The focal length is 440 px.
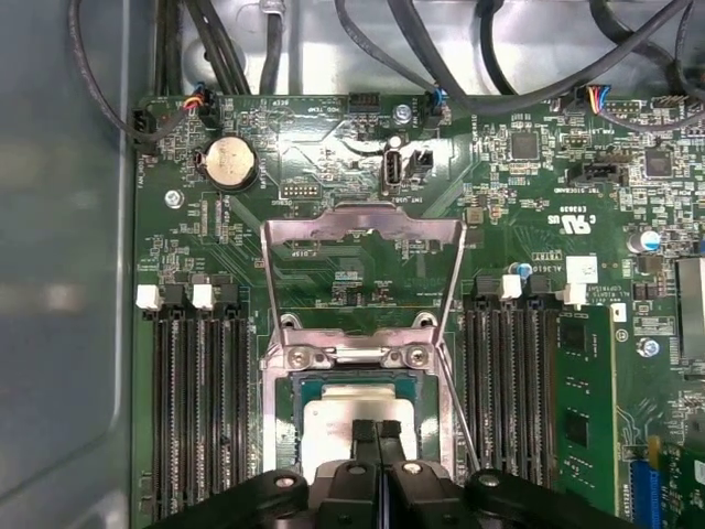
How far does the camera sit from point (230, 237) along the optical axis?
178mm

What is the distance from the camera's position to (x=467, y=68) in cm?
20.0

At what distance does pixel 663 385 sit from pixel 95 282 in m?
0.23

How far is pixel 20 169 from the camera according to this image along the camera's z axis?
4.61 inches

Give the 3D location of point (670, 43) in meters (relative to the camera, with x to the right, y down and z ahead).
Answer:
(0.138, -0.097, 0.186)

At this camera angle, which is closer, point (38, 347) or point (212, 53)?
point (38, 347)

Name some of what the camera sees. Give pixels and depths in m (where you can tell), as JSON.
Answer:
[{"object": "thin silvery window-frame cpu cover", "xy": [364, 224]}, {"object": "green circuit board", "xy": [332, 165], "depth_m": 0.181}]

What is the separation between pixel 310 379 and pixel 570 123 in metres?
0.15

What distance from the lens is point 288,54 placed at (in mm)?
199

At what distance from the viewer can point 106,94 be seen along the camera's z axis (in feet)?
0.53

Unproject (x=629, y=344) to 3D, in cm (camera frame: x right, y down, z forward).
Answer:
(11.6, 3.1, 18.0)

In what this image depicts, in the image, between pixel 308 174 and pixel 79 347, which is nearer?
pixel 79 347

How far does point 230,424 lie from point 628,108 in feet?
0.70

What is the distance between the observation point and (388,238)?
178 mm

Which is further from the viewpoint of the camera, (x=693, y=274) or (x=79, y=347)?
(x=693, y=274)

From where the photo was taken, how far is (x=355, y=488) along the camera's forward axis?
0.10 m

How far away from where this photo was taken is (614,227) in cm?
18.3

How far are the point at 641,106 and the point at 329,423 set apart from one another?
187 mm
